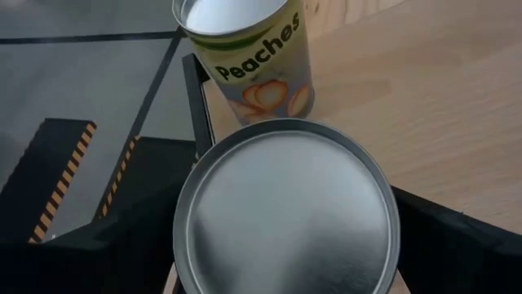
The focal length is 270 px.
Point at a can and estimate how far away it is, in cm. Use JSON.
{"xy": [245, 33], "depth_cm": 12.0}
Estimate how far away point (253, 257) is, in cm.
8.0
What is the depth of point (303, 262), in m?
0.08
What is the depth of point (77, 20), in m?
2.40
